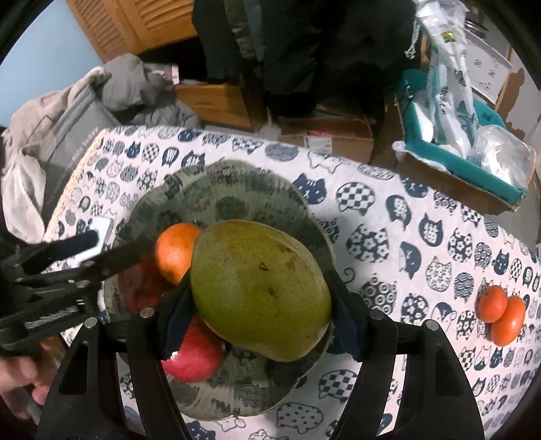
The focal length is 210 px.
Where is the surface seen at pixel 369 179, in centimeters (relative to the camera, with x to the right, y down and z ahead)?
(11.2, -4.1, 19.4)

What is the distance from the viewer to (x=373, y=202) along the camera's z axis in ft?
0.605

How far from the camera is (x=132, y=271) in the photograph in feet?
0.557

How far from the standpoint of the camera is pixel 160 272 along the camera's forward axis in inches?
7.11

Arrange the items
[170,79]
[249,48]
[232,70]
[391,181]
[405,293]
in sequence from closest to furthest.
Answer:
[405,293] < [391,181] < [249,48] < [232,70] < [170,79]

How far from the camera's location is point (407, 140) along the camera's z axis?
28.5 centimetres

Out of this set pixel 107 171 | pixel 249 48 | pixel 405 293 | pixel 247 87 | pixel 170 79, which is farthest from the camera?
pixel 170 79

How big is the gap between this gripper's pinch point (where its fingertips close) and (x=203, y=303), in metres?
0.050

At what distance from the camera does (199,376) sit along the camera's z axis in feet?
0.417

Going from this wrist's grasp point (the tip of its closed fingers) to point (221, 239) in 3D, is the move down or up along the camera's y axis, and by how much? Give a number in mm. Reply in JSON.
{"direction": "up", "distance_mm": 27}

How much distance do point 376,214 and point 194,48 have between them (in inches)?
33.53

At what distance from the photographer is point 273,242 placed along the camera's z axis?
0.092m

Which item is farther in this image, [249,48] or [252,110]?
[252,110]

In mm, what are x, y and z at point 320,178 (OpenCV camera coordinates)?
(64, -44, 219)

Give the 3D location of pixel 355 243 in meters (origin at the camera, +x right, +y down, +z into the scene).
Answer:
(0.086, 0.022, 0.177)

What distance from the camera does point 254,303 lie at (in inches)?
3.09

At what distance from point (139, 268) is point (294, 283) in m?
0.161

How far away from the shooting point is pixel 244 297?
0.079 metres

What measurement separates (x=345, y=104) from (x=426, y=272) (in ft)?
2.013

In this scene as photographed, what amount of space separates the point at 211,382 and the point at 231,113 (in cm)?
77.6

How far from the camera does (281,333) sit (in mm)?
79

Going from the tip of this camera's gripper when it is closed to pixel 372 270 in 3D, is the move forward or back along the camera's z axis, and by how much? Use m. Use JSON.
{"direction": "forward", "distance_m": 0.032}

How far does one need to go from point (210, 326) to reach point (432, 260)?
0.714 ft

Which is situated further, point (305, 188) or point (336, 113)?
point (336, 113)

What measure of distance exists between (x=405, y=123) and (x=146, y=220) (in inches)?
18.14

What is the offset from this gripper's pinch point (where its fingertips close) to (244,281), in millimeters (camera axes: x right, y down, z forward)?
(-8, -12, -48)

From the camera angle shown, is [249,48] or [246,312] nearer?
[246,312]
